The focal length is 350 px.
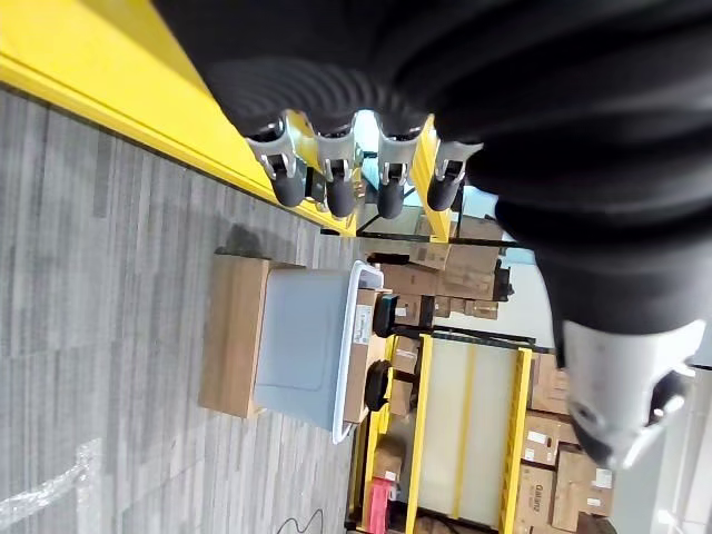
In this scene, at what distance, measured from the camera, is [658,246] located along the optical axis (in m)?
0.064

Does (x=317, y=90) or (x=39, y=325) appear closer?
(x=317, y=90)

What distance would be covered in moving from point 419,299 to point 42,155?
242.0 centimetres

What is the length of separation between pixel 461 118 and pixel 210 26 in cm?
5.4

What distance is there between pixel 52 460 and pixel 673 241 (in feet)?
3.437

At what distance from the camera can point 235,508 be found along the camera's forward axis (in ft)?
4.538

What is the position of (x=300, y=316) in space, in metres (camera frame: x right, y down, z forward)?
(-0.193, 0.092, 1.071)

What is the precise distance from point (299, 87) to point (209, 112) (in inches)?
34.42

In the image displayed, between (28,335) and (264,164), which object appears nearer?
(264,164)

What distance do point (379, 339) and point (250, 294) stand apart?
0.442m

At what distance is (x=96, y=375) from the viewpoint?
810mm

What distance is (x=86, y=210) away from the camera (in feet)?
2.478

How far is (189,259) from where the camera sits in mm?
1047

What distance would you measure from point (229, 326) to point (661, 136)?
1180 millimetres

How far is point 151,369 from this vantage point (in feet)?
3.123

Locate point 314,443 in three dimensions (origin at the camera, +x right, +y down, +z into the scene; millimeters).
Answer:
(-296, 944, 2101)

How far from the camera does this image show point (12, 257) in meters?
0.638

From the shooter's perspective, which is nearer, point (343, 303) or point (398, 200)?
point (398, 200)

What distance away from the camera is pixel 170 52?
0.692 metres

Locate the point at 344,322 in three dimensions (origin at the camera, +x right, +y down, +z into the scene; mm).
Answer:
(-56, 104, 1019)

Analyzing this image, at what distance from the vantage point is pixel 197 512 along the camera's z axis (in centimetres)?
117.6

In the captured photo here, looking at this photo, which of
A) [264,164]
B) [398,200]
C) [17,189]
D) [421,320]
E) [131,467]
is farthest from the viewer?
[421,320]

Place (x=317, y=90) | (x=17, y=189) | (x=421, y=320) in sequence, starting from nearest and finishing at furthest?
(x=317, y=90) → (x=17, y=189) → (x=421, y=320)
